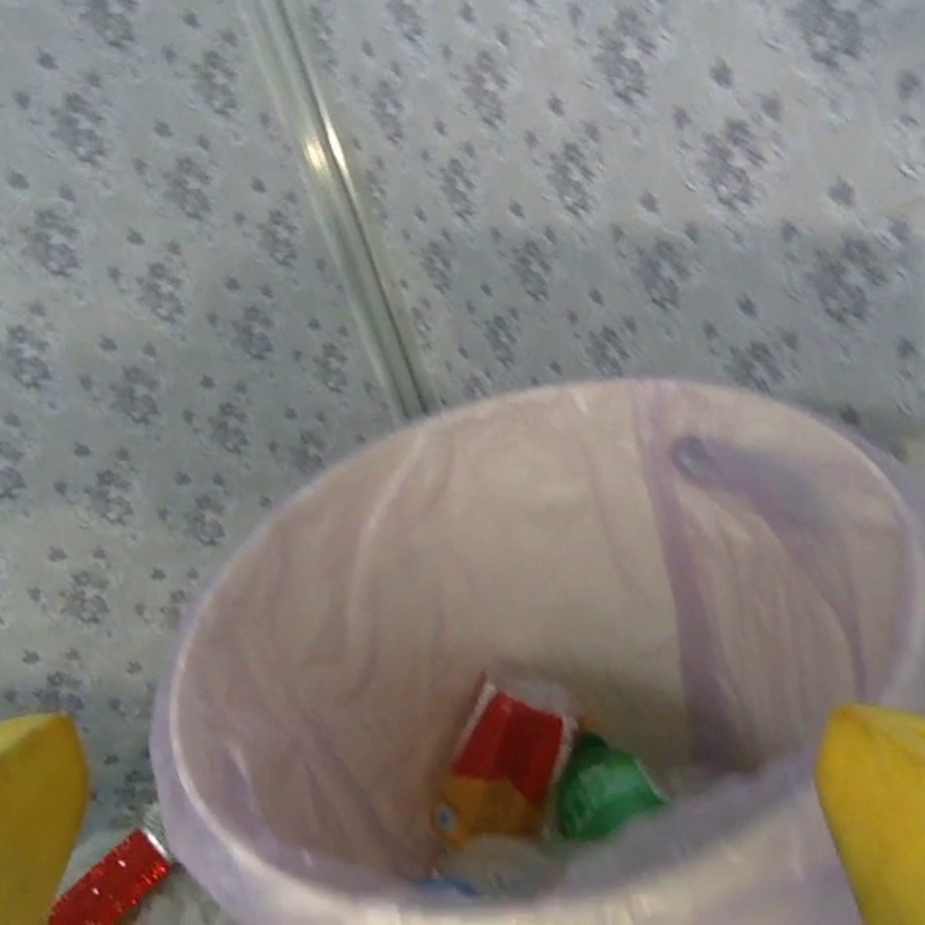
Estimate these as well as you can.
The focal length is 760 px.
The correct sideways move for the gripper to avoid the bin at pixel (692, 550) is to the left.
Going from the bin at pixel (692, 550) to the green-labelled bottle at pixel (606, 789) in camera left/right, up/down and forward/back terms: 1.3 inches left, 5.1 inches down and 1.4 inches forward.
